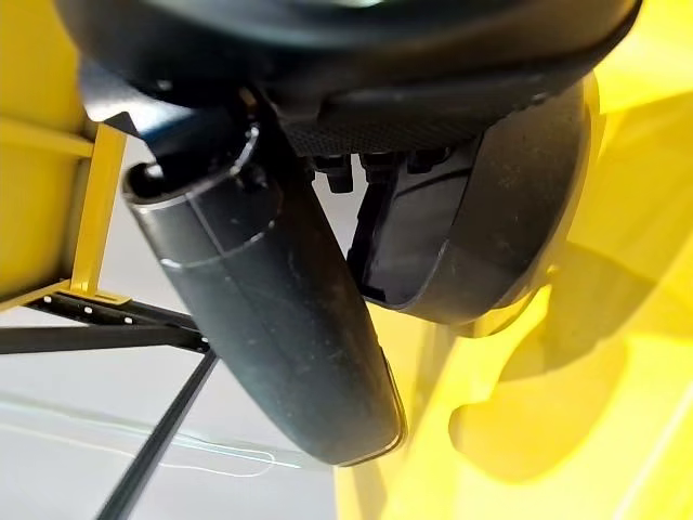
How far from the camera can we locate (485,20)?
0.139 feet

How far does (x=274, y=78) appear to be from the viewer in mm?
47

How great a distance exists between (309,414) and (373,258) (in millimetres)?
106

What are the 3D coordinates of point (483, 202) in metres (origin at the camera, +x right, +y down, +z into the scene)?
(0.042, -0.020, 0.100)

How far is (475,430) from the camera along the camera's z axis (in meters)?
0.118

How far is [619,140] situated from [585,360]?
71mm

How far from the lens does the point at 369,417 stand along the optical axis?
0.264 ft

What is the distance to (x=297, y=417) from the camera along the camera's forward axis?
0.236 ft

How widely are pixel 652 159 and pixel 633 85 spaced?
2.7 centimetres

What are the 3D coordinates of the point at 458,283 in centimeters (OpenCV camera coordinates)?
(3.8, 0.5, 11.0)

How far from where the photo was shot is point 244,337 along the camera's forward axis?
0.060 m

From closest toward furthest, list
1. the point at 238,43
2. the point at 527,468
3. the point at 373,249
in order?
the point at 238,43, the point at 527,468, the point at 373,249

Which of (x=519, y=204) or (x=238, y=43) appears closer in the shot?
(x=238, y=43)

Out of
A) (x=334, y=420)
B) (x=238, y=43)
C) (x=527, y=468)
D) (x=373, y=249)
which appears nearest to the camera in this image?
(x=238, y=43)

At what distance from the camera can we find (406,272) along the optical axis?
0.148m

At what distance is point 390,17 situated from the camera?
0.043 metres

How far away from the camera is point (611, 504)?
8.0cm

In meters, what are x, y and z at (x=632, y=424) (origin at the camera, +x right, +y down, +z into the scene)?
(0.073, 0.039, 0.082)

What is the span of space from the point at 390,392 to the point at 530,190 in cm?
7.4

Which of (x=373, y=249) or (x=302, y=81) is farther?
(x=373, y=249)

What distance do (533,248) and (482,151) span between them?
3.4 centimetres

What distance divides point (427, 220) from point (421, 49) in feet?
0.327
